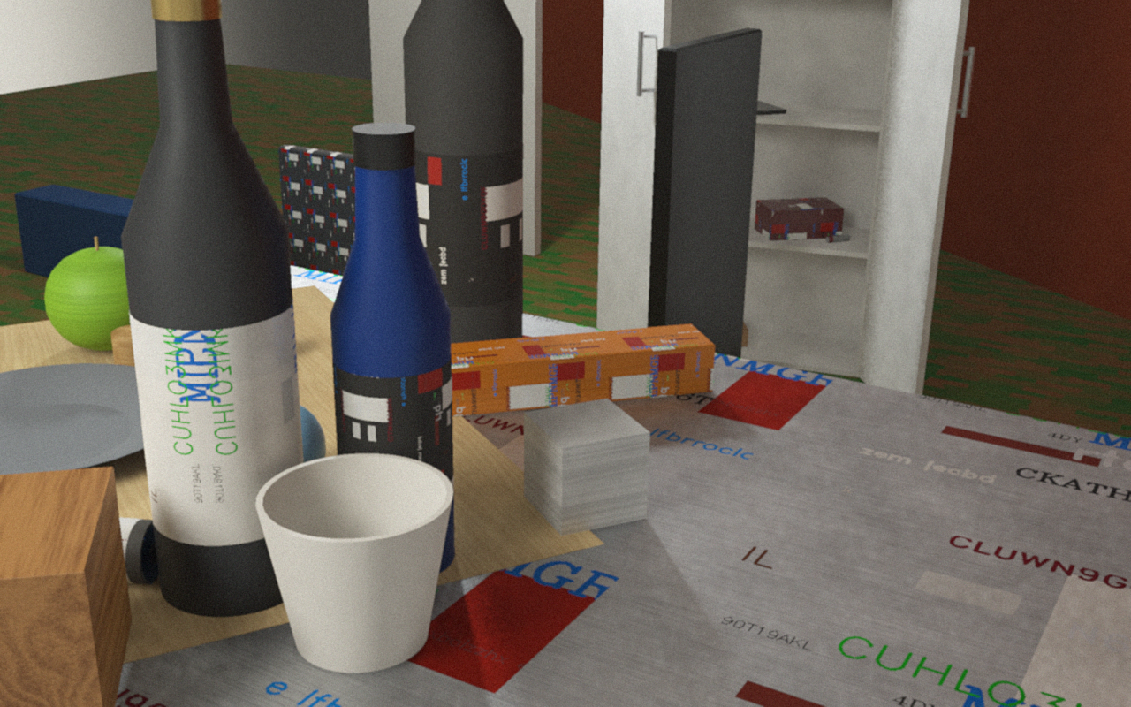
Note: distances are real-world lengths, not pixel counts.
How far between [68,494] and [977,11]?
10.377ft

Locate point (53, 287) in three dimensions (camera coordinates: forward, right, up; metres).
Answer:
(0.947, -0.377, 0.048)

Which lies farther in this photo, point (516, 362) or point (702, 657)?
point (516, 362)

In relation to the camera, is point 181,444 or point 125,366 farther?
point 125,366

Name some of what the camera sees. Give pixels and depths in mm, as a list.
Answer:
- cube [586, 466]: 709 mm
- bottle [209, 330]: 583 mm

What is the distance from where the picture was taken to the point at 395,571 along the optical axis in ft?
1.868

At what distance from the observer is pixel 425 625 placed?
0.607 m

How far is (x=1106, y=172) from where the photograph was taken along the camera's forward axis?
3012mm

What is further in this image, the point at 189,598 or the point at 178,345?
the point at 189,598

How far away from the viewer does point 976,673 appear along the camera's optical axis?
1.965 feet

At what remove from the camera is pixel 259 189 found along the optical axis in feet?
1.941

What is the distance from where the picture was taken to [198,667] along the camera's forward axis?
1.952 feet

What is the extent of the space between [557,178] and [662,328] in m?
3.427

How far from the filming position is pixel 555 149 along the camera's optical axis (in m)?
4.770

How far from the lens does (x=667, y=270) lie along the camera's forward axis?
79.34 inches

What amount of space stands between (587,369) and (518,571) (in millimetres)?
233

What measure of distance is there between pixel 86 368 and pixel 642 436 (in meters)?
0.422

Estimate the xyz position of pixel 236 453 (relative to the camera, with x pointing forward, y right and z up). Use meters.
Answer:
(0.607, -0.155, -0.047)
